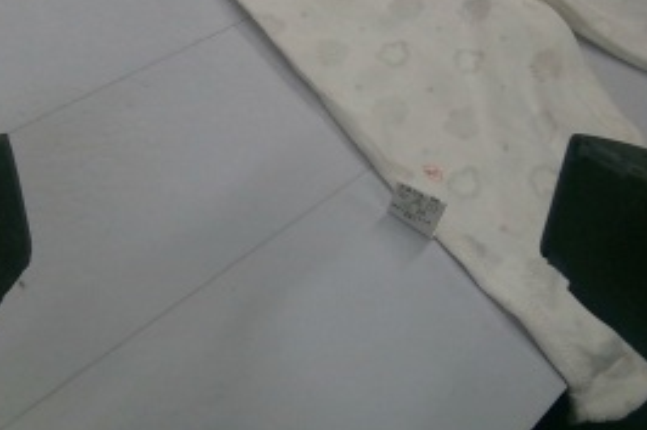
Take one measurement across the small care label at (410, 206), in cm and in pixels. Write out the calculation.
True size ≈ 1.9 cm
Endpoints: (392, 197), (440, 221)
Apparent size = √((440 − 392)² + (221 − 197)²) = 54 px
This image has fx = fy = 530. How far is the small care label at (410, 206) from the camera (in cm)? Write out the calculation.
Distance from the camera = focal length × true size / apparent size = 530 × 1.9 / 54 = 18.6 cm
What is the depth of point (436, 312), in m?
0.19
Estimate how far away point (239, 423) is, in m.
0.17
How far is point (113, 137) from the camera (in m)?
0.21
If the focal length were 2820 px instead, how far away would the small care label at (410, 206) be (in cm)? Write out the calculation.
Distance from the camera = focal length × true size / apparent size = 2820 × 1.9 / 54 = 99.2 cm
